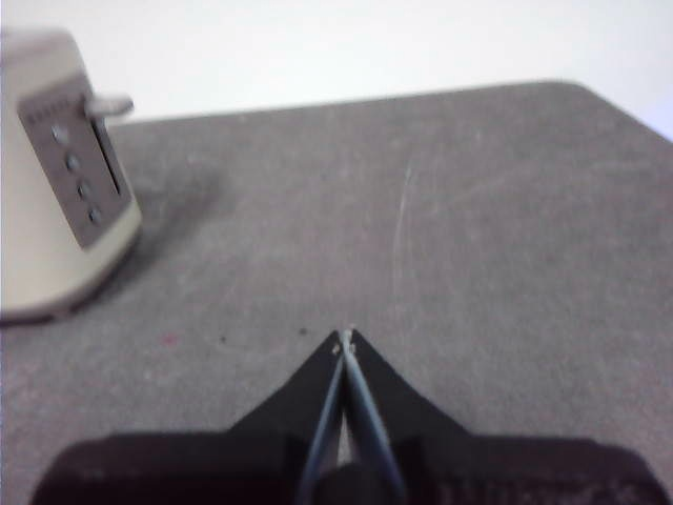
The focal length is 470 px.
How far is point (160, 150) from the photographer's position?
2.072ft

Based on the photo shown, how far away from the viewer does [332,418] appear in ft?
0.335

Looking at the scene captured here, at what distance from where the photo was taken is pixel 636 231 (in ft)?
1.205

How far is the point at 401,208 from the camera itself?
1.427 ft

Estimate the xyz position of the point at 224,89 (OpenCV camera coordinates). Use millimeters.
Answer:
(-185, -249, 734)

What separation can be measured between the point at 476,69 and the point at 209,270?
535 mm

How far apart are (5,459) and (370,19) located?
2.135 feet

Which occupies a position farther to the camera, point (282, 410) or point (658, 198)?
point (658, 198)

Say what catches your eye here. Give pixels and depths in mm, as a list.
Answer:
- lever (110, 103): 332 mm

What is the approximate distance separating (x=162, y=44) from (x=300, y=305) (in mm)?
552

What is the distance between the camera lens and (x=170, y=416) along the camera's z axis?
0.264m

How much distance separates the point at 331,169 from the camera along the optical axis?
52.5 centimetres

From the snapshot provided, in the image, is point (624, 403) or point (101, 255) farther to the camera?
point (101, 255)

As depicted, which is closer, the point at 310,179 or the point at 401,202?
the point at 401,202

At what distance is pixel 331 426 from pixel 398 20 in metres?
0.687

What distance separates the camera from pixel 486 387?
25.9 centimetres

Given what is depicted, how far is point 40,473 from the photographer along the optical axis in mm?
241

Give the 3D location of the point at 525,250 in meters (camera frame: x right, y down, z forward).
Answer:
(0.137, 0.000, 0.362)
